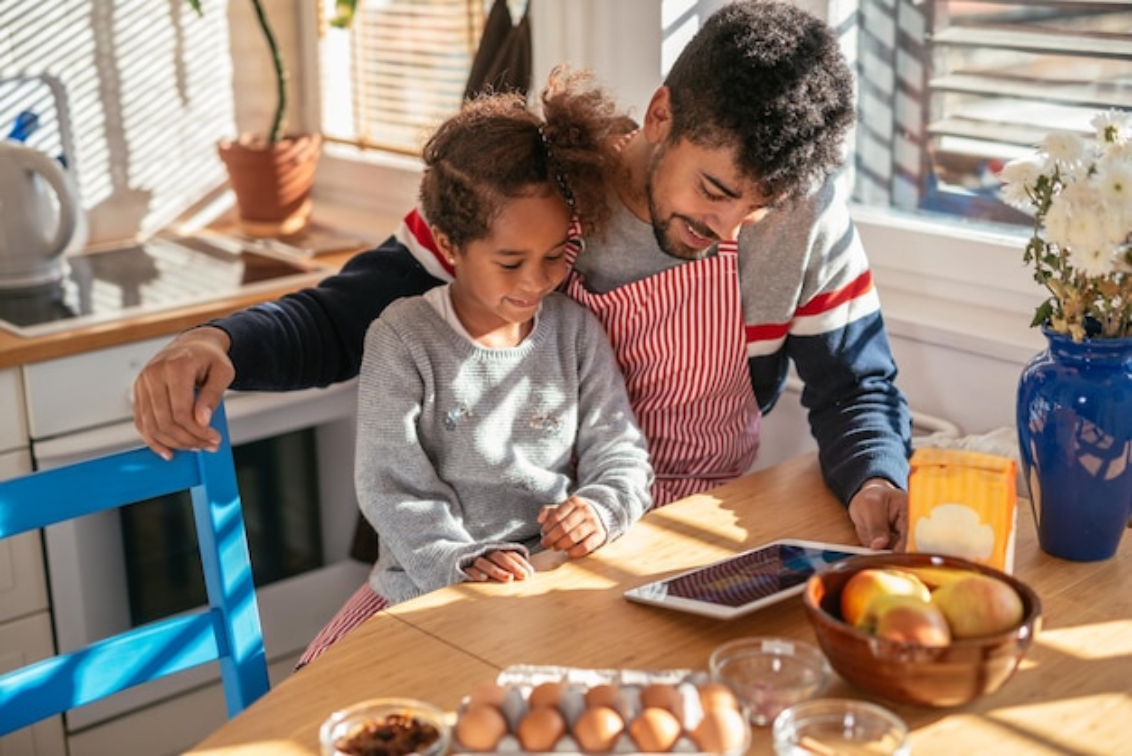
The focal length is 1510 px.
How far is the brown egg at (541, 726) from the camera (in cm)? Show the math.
Opposite edges: (517, 729), (566, 729)
Actual size: about 3.4 cm
Size in pixels = 566 - 517 = 49 px
Distance from the camera = focal length * actual size / size in pixels = 1510 * 3.4 / 49 = 104.8 cm
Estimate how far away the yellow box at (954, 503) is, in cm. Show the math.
Opposite edges: (963, 449), (963, 558)
Actual size: about 9.9 cm
Size in pixels = 558 - 449 = 109 px
Distance from the camera = focal length * actual size / size in pixels = 1510 * 9.9 / 109 = 137.1 cm
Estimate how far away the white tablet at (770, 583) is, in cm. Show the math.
Opposite edges: (624, 596), (885, 553)
Actual size: about 24.6 cm
Size in pixels = sqrt((885 - 624)^2 + (596 - 553)^2) = 265 px
Distance from the camera = focal length * actual size / size in pixels = 1510 * 24.6 / 265 = 140.2 cm
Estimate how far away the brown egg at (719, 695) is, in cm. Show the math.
Opposite edges: (699, 698), (736, 699)
Actual size: about 2.7 cm
Size in pixels = sqrt((736 - 699)^2 + (699 - 698)^2) = 37 px
Distance from the camera = focal length * actual size / size in pixels = 1510 * 2.7 / 37 = 110.2 cm
